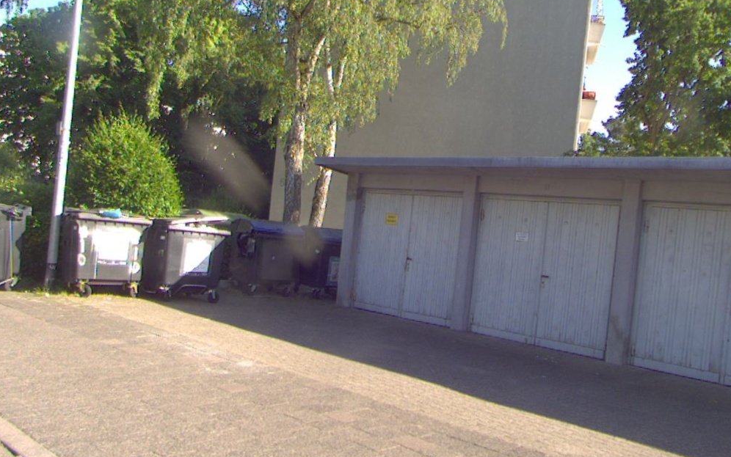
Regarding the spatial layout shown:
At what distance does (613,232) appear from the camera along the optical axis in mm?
10453

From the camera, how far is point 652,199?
9.99 metres

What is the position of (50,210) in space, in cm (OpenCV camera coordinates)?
(-547, -28, 1275)

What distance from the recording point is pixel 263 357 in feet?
26.3

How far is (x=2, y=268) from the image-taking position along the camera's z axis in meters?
11.2

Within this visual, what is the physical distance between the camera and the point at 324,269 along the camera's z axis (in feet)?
49.1

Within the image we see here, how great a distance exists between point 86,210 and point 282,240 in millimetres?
3744

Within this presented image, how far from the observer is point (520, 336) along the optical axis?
1140 centimetres

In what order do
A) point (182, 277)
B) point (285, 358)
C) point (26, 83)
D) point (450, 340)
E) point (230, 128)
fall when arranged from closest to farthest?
point (285, 358) < point (450, 340) < point (182, 277) < point (230, 128) < point (26, 83)

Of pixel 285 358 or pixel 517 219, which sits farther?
pixel 517 219

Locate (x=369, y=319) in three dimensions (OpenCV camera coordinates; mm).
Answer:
(77, 1535, 12615)

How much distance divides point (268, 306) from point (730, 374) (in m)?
7.50

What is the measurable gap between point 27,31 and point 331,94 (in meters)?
40.8

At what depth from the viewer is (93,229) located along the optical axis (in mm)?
11279

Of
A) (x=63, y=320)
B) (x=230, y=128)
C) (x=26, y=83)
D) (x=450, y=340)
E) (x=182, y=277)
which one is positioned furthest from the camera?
(x=26, y=83)

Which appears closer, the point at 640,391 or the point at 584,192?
the point at 640,391

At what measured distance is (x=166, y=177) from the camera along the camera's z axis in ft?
42.3

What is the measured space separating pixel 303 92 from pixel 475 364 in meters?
11.5

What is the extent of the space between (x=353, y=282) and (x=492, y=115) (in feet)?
42.9

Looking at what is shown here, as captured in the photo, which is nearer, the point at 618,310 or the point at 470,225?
the point at 618,310

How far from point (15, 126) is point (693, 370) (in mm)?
51381

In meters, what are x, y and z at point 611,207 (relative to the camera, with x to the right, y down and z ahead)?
(3.61, -0.29, 10.51)

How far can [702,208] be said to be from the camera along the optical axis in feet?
31.4
